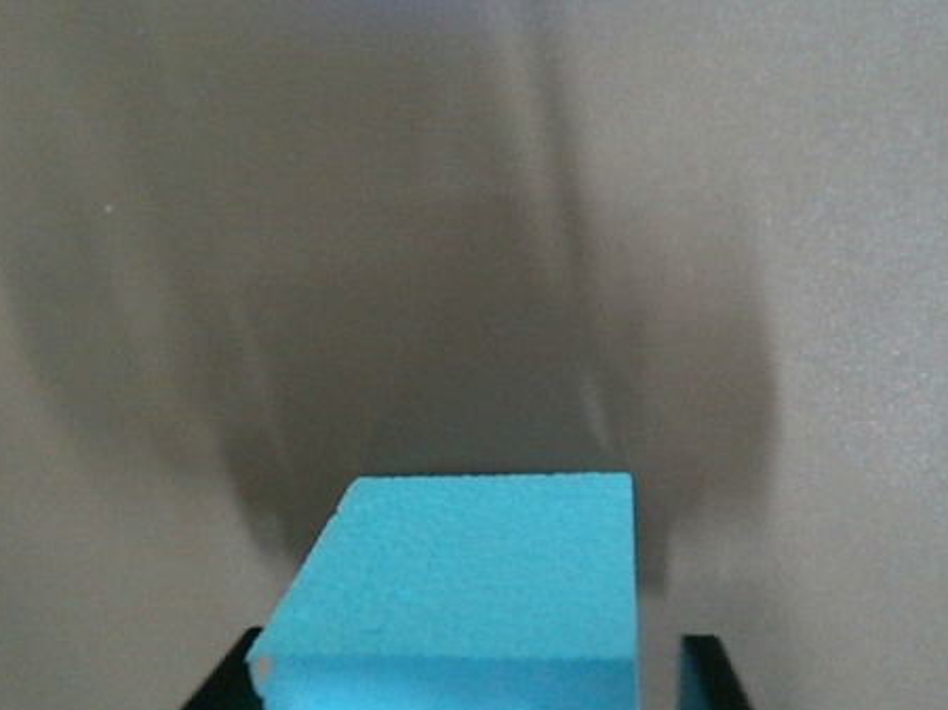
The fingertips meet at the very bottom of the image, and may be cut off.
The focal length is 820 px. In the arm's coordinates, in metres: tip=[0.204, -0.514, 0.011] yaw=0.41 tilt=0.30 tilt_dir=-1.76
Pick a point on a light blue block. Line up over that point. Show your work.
Light blue block: at (456, 708)
Where the gripper would land: (504, 628)
Error right in the picture ≈ 0.006 m (as if seen from straight overhead; perspective puts the point's pixel left of the landing spot)
Error up in the picture ≈ 0.030 m (as if seen from straight overhead; perspective puts the point's pixel below the landing spot)
Picture right, in the arm's axes = (cos(yaw), sin(yaw)) = (cos(0.41), sin(0.41)) = (0.917, 0.399)
Picture up, in the arm's axes = (-sin(yaw), cos(yaw)) = (-0.399, 0.917)
Move = error right × picture right + error up × picture up = 0.006 × (0.917, 0.399) + 0.030 × (-0.399, 0.917) = (-0.006, 0.030) m
Target = tip + move = (0.204, -0.514) + (-0.006, 0.030) = (0.198, -0.484) m
Length of the move = √((-0.006)² + 0.030²) = 0.031 m
Lined up before moving (within 0.02 m)? 0.031 ≥ 0.02, so no
